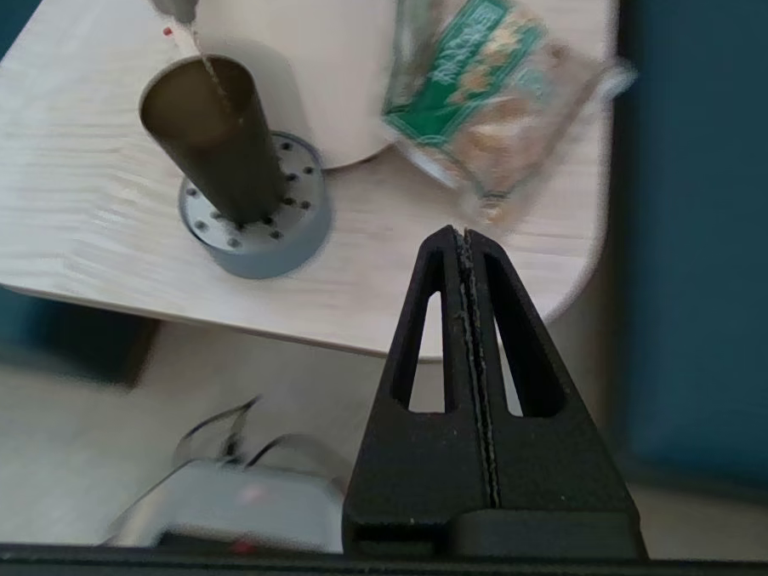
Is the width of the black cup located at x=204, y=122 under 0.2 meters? Yes
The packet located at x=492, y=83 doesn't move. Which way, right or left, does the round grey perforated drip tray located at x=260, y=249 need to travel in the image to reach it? Right
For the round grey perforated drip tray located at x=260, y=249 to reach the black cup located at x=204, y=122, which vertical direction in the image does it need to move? Up
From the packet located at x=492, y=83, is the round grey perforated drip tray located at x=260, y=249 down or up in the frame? Down
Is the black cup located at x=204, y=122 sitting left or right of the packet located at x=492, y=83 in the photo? Left
